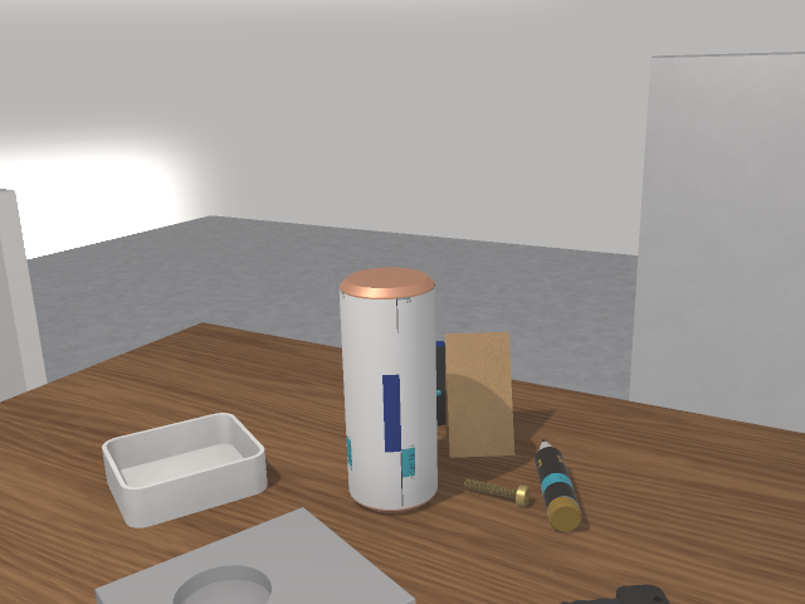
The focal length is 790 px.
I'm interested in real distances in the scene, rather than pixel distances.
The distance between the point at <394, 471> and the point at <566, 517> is 9.7 centimeters.
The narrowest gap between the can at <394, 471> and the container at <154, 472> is 5.2 centimeters.
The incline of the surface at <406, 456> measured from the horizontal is 90 deg.
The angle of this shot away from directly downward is 73 deg.
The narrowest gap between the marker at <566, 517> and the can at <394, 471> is 6.0 centimeters.
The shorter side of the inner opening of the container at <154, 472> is 7.0 centimeters.
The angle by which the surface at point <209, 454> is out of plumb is 90 deg.
